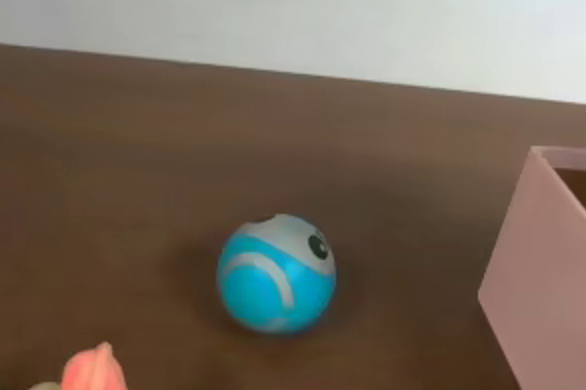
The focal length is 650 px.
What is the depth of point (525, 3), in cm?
61.0
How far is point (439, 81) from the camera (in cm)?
64.5
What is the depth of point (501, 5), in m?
0.609
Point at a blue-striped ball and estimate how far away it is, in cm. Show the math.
Position in the image: (275, 275)
Edge pixels: (219, 274), (335, 274)
Size in pixels = 335 - 219 = 116 px
True size ≈ 5.5 cm
Depth = focal length × true size / size in pixels = 650 × 5.5 / 116 = 30.8 cm
